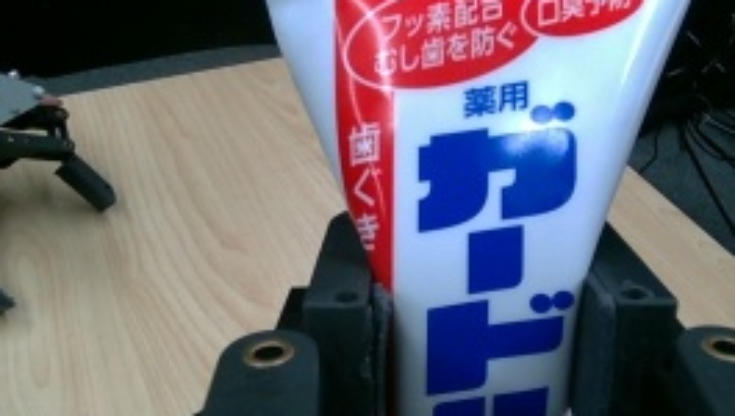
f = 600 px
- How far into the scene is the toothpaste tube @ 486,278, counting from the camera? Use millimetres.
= 80
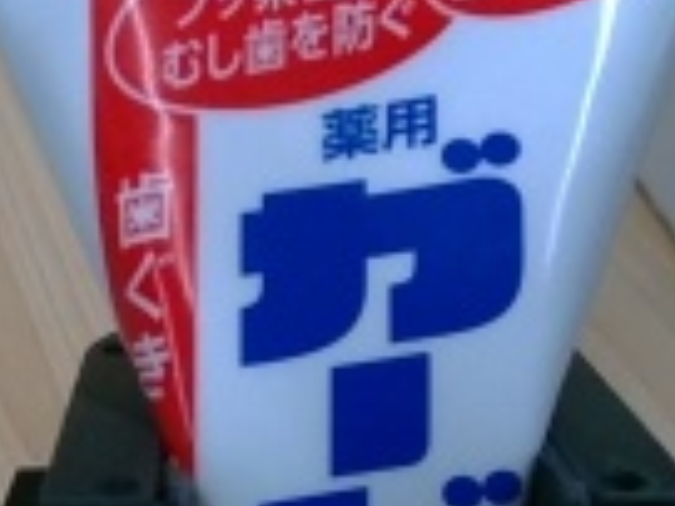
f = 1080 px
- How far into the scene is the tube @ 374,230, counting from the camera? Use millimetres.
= 74
